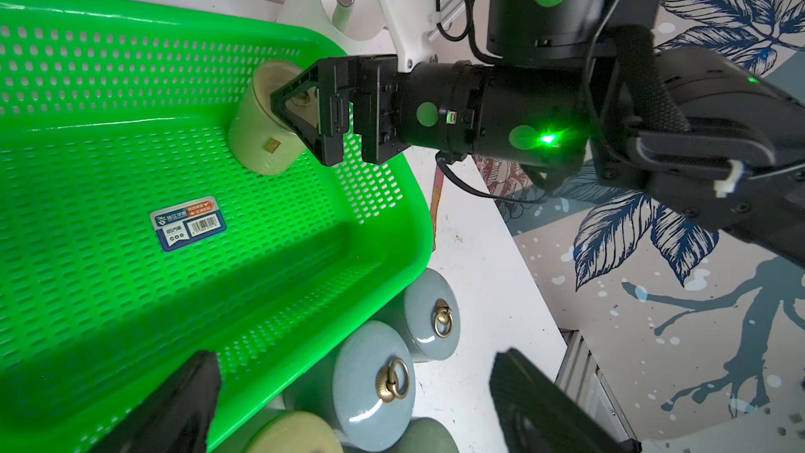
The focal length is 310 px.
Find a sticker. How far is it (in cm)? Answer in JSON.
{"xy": [187, 221], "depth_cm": 27.9}
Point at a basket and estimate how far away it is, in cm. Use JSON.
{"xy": [79, 93], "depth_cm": 23.5}
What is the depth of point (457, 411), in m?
0.387
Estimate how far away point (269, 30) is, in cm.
29.8
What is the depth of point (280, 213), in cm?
33.9
